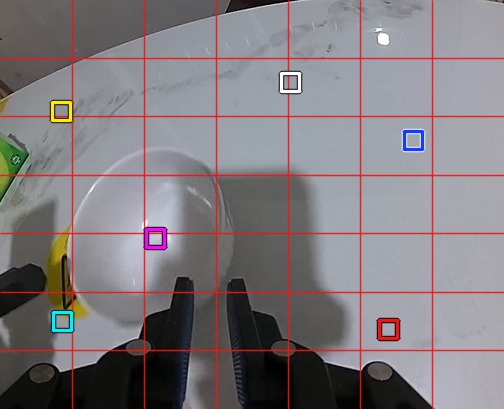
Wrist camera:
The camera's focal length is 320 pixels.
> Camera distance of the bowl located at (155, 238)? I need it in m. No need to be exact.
0.23
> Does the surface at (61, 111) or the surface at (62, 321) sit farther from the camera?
surface at (61, 111)
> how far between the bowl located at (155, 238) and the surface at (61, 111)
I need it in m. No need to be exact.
0.30
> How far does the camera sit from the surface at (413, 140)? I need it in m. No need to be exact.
0.21
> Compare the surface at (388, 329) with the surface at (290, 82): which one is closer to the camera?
surface at (388, 329)
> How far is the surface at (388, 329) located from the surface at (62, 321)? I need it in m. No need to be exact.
0.27
